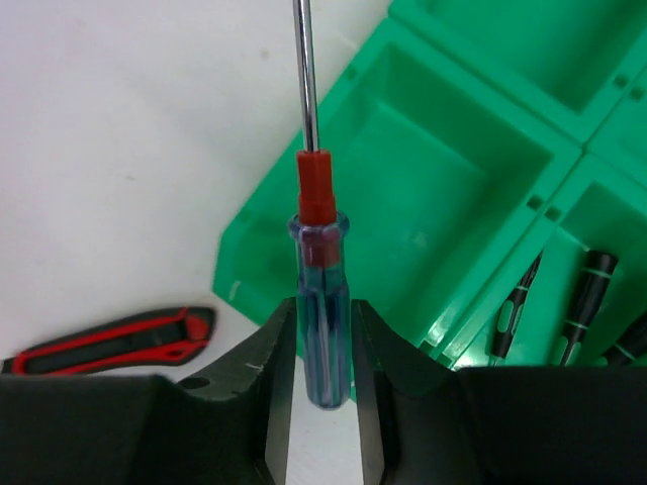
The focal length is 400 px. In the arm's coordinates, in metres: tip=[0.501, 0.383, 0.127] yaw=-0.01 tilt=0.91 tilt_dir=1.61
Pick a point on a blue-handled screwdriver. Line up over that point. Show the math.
Blue-handled screwdriver: at (319, 227)
Where the gripper would land: (323, 307)
Error right in the picture ≈ 0.002 m
Error up in the picture ≈ 0.028 m
Picture right, in the arm's axes = (cos(yaw), sin(yaw)) = (cos(-0.01), sin(-0.01)) = (1.000, -0.010)
Picture up, in the arm's axes = (-sin(yaw), cos(yaw)) = (0.010, 1.000)
Move = error right × picture right + error up × picture up = 0.002 × (1.000, -0.010) + 0.028 × (0.010, 1.000) = (0.002, 0.028) m
Target = tip + move = (0.501, 0.383) + (0.002, 0.028) = (0.503, 0.411) m
Length of the move = √(0.002² + 0.028²) = 0.028 m
Already lined up (within 0.02 m)? 0.028 ≥ 0.02, so no
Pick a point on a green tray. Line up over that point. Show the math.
Green tray: at (564, 58)
Where the gripper would land: (323, 307)
Error right in the picture ≈ 0.155 m
Error up in the picture ≈ 0.156 m
Picture right, in the arm's axes = (cos(yaw), sin(yaw)) = (cos(-0.01), sin(-0.01)) = (1.000, -0.010)
Picture up, in the arm's axes = (-sin(yaw), cos(yaw)) = (0.010, 1.000)
Move = error right × picture right + error up × picture up = 0.155 × (1.000, -0.010) + 0.156 × (0.010, 1.000) = (0.157, 0.154) m
Target = tip + move = (0.501, 0.383) + (0.157, 0.154) = (0.658, 0.537) m
Length of the move = √(0.157² + 0.154²) = 0.220 m
Already lined up (within 0.02 m)? 0.220 ≥ 0.02, so no
